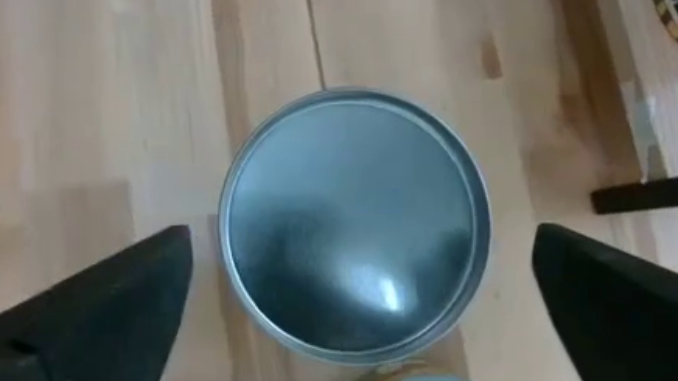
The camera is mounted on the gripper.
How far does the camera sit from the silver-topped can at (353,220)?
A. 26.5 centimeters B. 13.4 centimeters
B
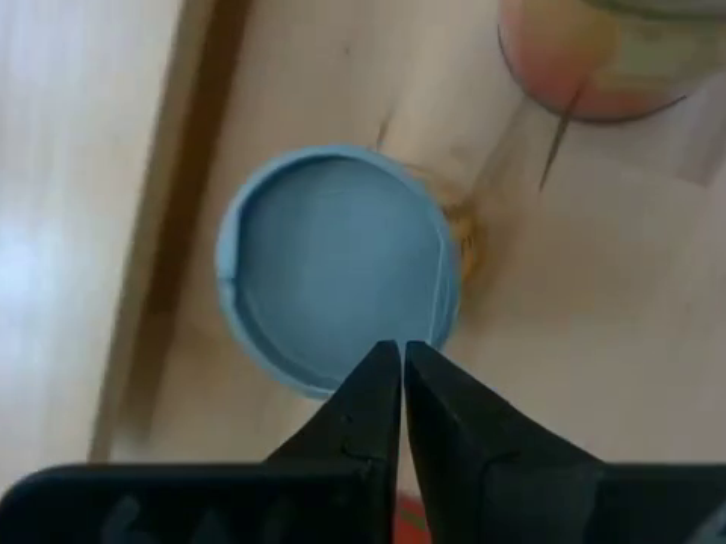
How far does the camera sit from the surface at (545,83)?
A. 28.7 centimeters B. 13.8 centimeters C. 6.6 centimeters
B
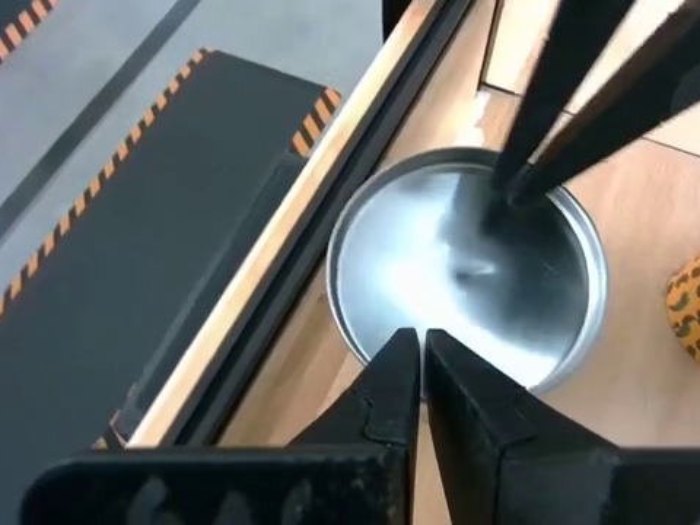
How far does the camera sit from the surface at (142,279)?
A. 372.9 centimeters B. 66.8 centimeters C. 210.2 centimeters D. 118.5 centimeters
D
